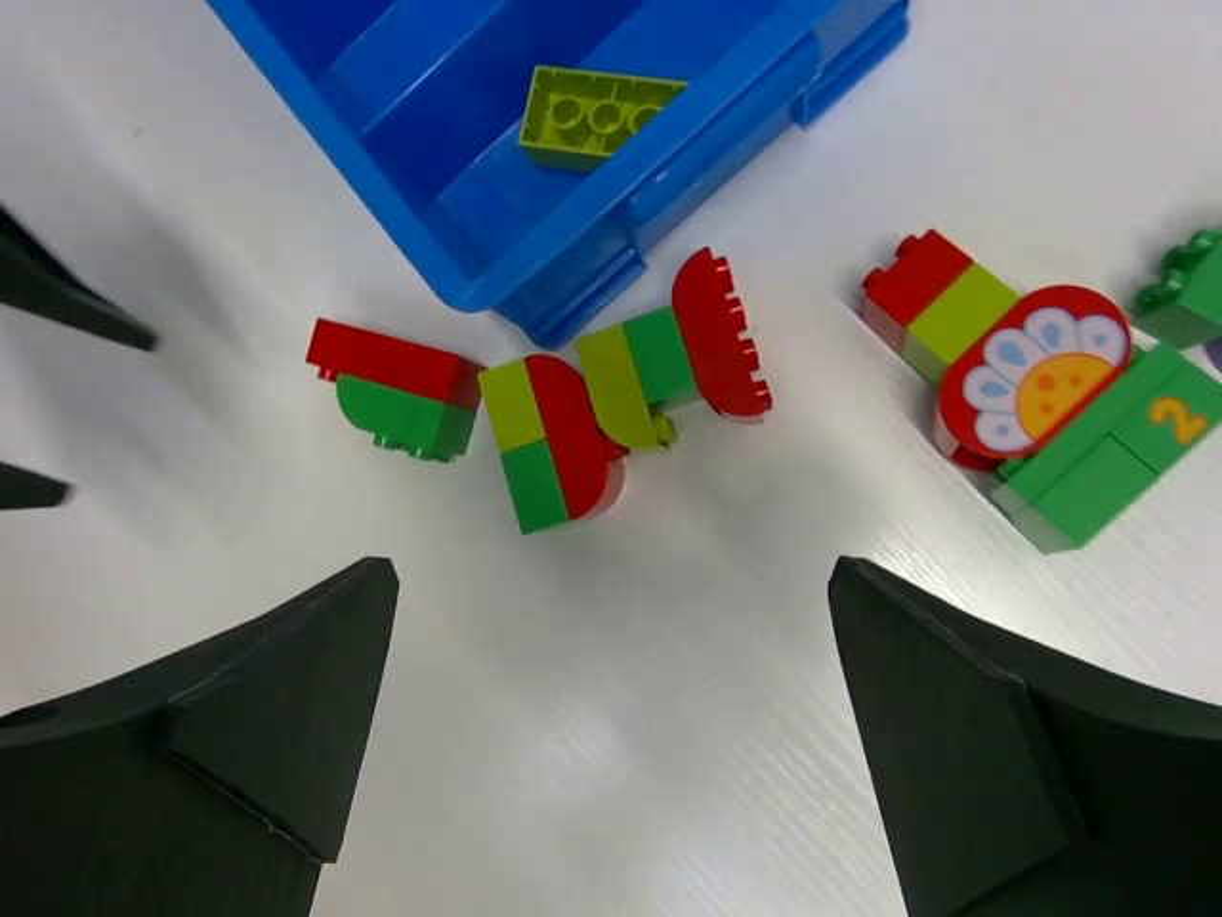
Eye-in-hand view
A tight bounding box around the green brick @ [655, 339] must grow to also include the yellow-green brick @ [978, 297]. Which side edge has to be pushed outward, the right or left one?
Answer: right
If the yellow-green brick @ [978, 297] and the green brick @ [655, 339] are sorted by x with reverse=False, which ends up last, the green brick @ [655, 339] or the yellow-green brick @ [978, 297]?
Answer: the yellow-green brick
